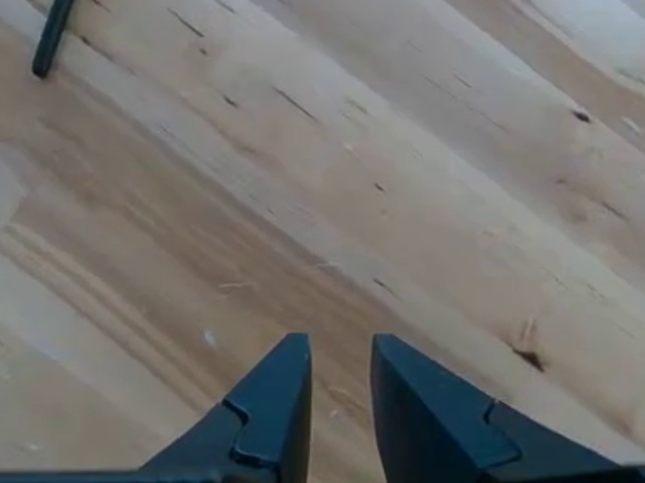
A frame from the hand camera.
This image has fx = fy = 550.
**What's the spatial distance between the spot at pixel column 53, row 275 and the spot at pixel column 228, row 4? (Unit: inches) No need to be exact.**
4 inches.

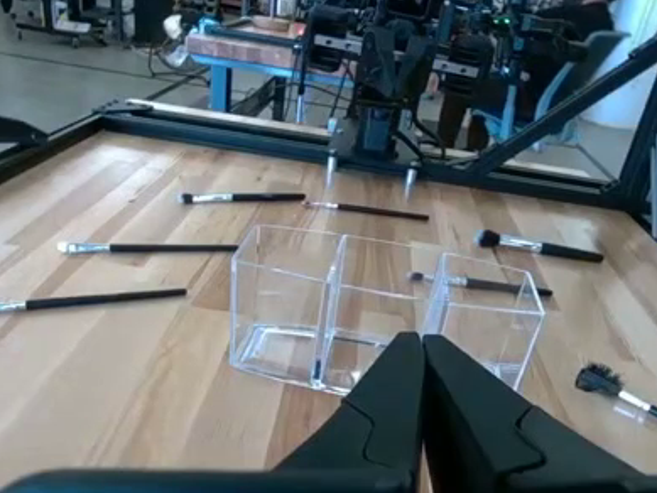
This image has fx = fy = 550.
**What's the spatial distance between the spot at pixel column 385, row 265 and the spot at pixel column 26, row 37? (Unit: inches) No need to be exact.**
219 inches.

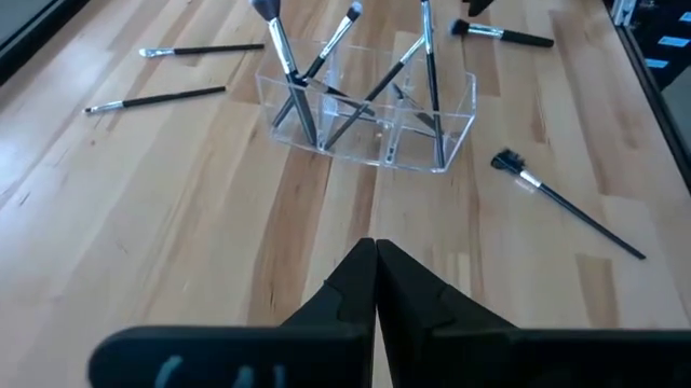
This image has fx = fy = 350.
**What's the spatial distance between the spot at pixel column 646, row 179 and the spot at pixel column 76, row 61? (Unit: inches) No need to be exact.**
25 inches.

